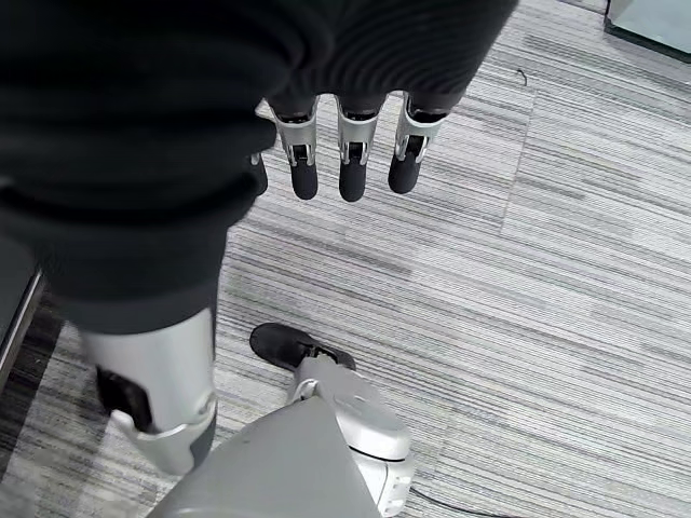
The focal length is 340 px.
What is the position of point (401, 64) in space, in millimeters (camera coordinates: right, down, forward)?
(16, -48, 78)

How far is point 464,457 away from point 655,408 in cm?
32.8

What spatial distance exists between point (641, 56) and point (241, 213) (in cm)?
93.8

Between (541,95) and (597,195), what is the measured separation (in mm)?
213

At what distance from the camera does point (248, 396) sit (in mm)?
559

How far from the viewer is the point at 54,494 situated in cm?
53.6

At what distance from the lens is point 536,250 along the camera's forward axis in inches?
23.52

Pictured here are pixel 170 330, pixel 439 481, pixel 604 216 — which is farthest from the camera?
pixel 604 216

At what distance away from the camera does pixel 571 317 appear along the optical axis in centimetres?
57.9

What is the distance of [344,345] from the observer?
1.891 feet

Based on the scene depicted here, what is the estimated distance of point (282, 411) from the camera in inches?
7.00

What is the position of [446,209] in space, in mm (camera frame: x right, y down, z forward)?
(210, -114, 611)

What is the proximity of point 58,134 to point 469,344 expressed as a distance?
610mm

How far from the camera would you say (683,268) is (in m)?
0.586

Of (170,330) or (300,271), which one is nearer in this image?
(170,330)

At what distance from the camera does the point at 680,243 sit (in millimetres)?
593

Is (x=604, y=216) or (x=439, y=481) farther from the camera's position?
(x=604, y=216)

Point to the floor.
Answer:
(561,248)
